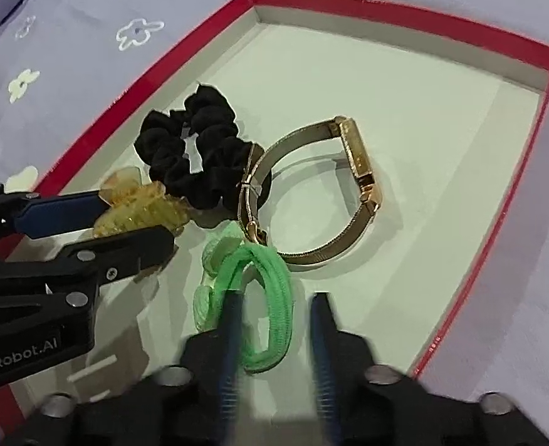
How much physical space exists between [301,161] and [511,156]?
0.098 meters

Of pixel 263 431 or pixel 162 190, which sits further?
pixel 162 190

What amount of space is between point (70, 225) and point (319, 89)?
0.489 ft

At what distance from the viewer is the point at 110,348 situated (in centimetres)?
16.0

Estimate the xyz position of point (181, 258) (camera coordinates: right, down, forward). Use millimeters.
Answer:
(-43, 16, 173)

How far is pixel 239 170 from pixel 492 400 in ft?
0.437

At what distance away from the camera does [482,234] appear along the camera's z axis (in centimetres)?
13.4

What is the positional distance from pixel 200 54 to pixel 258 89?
58mm

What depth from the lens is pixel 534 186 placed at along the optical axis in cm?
13.6

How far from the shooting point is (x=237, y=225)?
0.148m

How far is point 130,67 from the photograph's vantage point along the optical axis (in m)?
0.255

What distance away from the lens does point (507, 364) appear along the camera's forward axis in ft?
0.364

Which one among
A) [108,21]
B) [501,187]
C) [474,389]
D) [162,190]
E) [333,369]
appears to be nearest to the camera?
[333,369]

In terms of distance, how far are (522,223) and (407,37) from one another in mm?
122

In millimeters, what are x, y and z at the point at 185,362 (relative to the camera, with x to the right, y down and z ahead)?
(-22, 35, 91)

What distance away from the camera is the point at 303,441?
118mm

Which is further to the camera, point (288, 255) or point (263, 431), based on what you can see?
point (288, 255)

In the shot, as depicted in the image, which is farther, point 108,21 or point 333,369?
point 108,21

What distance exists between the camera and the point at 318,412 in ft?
0.399

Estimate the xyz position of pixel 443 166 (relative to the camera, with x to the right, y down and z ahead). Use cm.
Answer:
(7.3, -2.4, 15.5)

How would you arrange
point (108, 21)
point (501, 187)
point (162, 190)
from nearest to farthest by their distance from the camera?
point (501, 187) < point (162, 190) < point (108, 21)

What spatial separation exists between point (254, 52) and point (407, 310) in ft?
0.614

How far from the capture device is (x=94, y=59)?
10.83 inches
